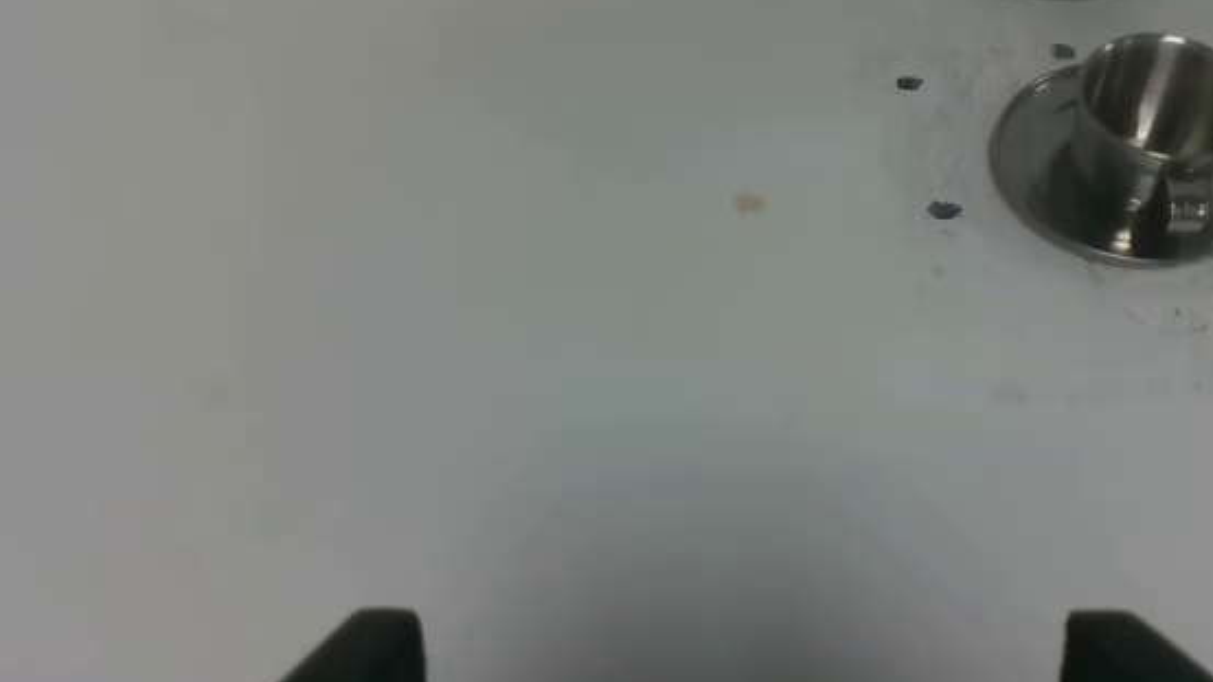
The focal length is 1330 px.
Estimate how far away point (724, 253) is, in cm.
45.7
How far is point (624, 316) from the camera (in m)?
0.44
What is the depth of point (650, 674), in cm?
37.4
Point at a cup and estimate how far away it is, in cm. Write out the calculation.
Location: (1168, 106)
Edge pixels: (1150, 232), (1174, 38)
Size in the image = √((1174 − 1150)² + (232 − 38)²) = 195 px
Actual size ≈ 6.8 cm
Depth = focal length × actual size / size in the image = 1330 × 6.8 / 195 = 46.4 cm
